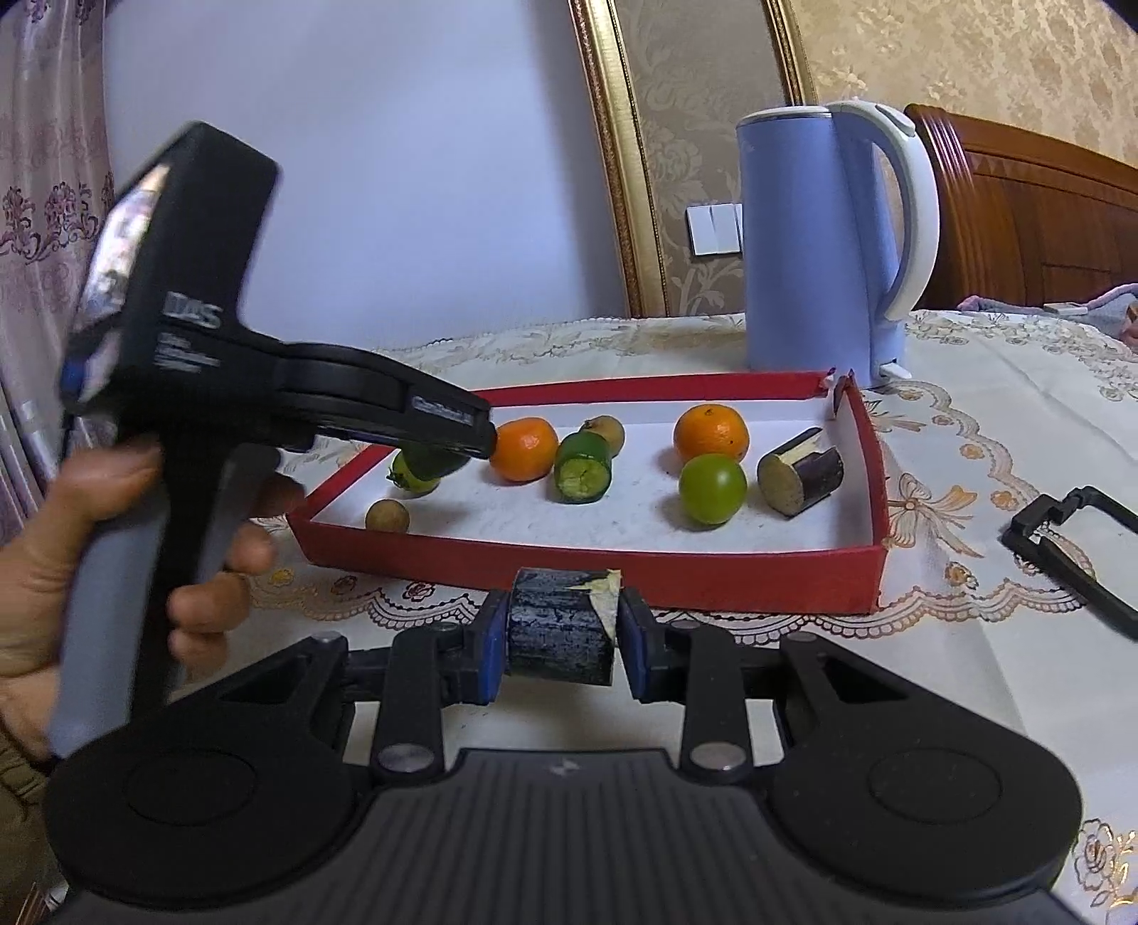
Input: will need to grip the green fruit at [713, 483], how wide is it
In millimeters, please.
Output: 34 mm wide.
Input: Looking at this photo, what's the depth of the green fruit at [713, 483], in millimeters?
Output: Roughly 252 mm from the viewpoint.
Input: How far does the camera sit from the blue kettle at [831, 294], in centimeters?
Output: It's about 35.8 cm away.
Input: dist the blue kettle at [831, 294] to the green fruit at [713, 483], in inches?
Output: Somewhere around 8.8 in.
